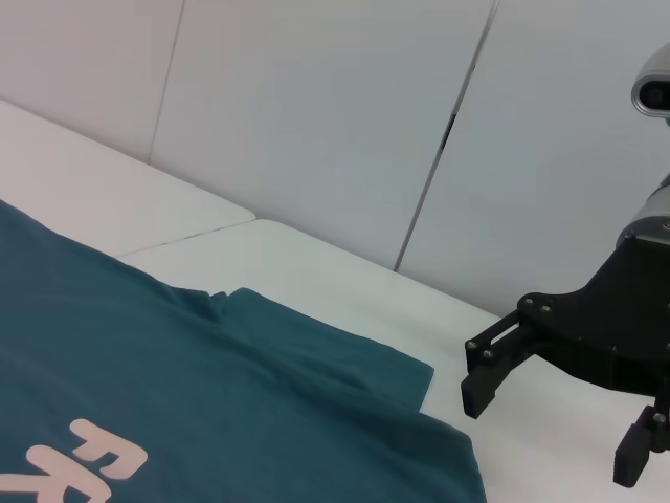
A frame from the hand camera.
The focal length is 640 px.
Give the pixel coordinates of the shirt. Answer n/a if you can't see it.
(x=210, y=398)
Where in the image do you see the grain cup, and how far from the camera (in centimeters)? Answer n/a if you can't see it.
n/a
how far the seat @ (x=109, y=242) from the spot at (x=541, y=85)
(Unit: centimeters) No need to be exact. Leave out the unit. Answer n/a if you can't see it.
n/a
